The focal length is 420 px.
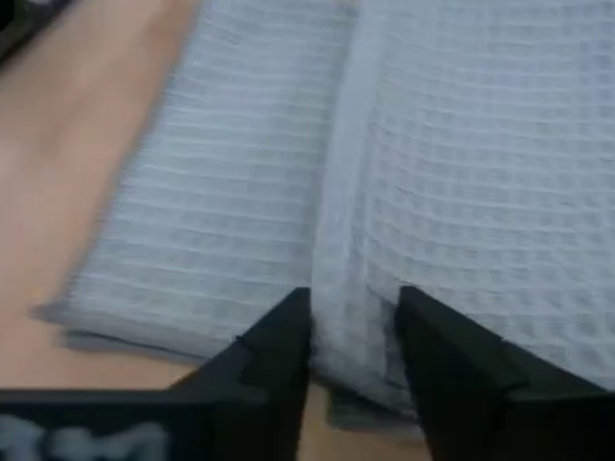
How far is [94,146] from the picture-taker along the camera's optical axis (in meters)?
0.167

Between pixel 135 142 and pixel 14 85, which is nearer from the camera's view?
pixel 135 142

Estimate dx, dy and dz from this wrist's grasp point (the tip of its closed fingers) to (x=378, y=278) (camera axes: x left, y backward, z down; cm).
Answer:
(-0.9, -1.6, -0.5)

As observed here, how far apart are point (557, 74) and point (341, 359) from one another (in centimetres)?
14.9

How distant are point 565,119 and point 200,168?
0.464 feet

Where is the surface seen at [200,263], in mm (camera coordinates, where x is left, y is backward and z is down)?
(35, -138, 11)

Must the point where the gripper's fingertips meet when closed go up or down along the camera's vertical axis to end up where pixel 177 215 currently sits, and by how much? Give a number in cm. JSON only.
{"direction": "up", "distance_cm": 2.4}

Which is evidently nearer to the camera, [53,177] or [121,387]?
[121,387]

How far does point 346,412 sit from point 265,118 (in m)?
0.113

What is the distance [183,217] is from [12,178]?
0.074 m

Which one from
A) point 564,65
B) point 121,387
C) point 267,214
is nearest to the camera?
point 121,387

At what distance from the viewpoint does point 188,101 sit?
0.172 m

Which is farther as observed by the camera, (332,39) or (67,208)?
(332,39)

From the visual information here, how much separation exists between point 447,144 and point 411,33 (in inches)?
2.31

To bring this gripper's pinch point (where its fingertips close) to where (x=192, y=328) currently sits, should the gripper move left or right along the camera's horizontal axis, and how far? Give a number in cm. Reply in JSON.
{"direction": "left", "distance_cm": 4.7}

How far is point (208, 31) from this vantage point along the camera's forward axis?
18.9 centimetres

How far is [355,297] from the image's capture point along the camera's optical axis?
0.381 feet

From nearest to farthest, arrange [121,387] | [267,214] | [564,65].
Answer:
[121,387]
[267,214]
[564,65]

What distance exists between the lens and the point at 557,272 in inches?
5.12

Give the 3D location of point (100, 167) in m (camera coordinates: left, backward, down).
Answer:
(0.080, -0.162, -0.025)

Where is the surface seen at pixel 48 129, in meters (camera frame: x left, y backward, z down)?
(0.108, -0.173, -0.042)

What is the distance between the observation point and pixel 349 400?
0.117 meters

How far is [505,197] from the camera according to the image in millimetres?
144

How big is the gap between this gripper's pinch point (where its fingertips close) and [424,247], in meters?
0.038

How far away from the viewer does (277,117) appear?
16.7cm

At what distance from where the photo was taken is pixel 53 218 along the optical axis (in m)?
0.151

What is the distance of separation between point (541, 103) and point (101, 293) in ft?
0.578
